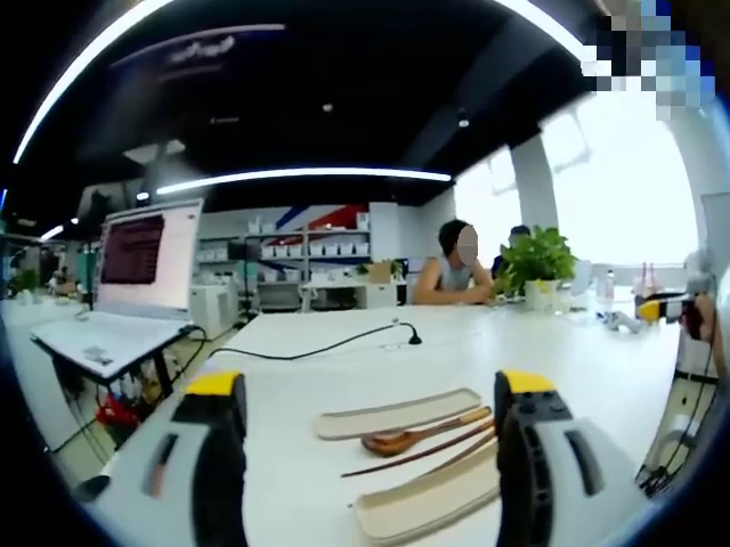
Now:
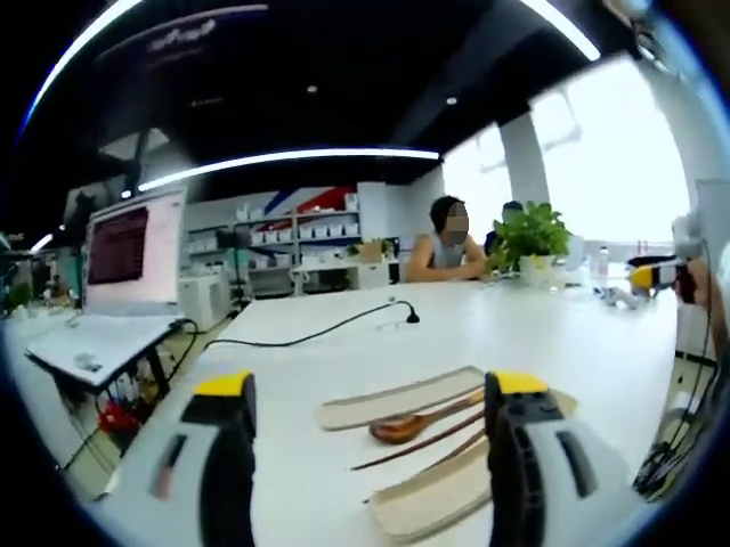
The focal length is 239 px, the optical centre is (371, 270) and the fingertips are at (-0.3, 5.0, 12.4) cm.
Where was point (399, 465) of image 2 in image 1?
[387, 474]
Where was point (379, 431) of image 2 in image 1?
[370, 443]
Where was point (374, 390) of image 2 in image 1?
[371, 405]
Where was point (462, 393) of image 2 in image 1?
[456, 413]
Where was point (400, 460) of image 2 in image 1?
[389, 471]
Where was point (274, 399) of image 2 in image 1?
[274, 408]
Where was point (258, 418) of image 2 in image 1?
[249, 419]
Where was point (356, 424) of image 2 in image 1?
[351, 435]
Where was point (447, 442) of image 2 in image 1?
[436, 457]
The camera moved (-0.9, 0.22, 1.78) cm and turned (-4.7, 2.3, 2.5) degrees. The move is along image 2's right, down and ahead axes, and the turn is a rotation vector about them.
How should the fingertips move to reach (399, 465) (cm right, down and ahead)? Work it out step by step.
In image 1: (387, 474)
Lens distortion: too large to triangulate
Depth by eye ≈ 17.2 cm
Right of the camera ≈ 2.7 cm
Down from the camera ≈ 18.8 cm
Offset = (right, down, depth) - fingertips = (2.7, 18.8, 17.2) - (-0.3, 5.0, 12.4) = (3.0, 13.8, 4.8) cm
Between the fingers? no
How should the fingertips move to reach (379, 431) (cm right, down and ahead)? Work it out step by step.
In image 1: (370, 443)
Lens distortion: too large to triangulate
Depth by eye ≈ 21.0 cm
Right of the camera ≈ 0.8 cm
Down from the camera ≈ 16.9 cm
Offset = (right, down, depth) - fingertips = (0.8, 16.9, 21.0) - (-0.3, 5.0, 12.4) = (1.1, 11.9, 8.6) cm
Between the fingers? no
